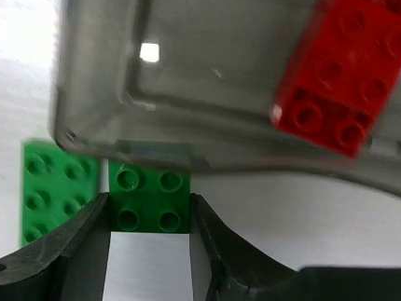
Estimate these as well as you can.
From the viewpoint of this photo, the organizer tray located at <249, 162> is 0.153m away.
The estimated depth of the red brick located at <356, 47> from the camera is 0.119m.
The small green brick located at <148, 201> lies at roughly 0.138m from the camera.
